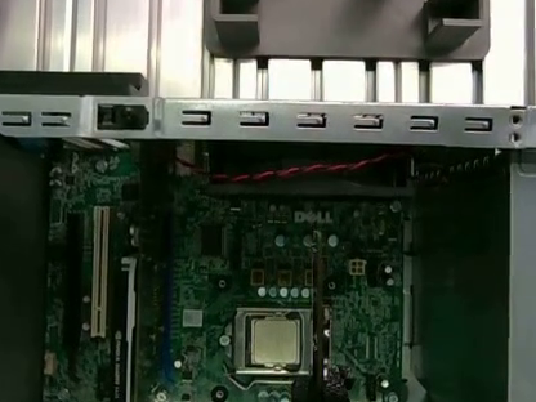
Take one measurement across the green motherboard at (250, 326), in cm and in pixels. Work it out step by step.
Physical size ~ 24.3 cm
Edge pixels: (47, 324), (402, 329)
Apparent size = sqrt((402 - 47)**2 + (329 - 324)**2) = 355 px
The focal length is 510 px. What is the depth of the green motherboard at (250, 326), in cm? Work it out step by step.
Distance = focal length * physical size / apparent size = 510 * 24.3 / 355 = 34.9 cm
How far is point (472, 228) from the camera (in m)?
0.255
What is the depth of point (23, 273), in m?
0.315
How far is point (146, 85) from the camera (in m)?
0.239
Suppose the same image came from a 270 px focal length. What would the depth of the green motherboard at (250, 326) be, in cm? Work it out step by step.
Distance = focal length * physical size / apparent size = 270 * 24.3 / 355 = 18.5 cm
